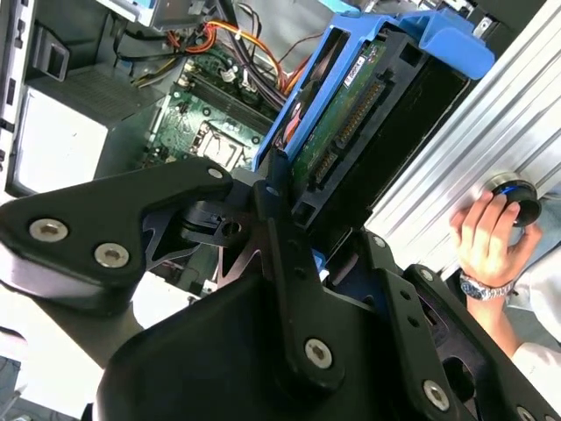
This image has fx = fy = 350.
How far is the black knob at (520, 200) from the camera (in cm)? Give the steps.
Real size ≈ 7.6 cm
Edges: (500, 173), (535, 220)
Apparent size = √((535 - 500)² + (220 - 173)²) = 59 px
Depth = focal length · real size / apparent size = 350 · 7.6 / 59 = 45.1 cm
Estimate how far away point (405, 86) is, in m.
0.103
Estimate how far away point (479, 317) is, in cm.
61.1
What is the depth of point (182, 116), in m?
0.465
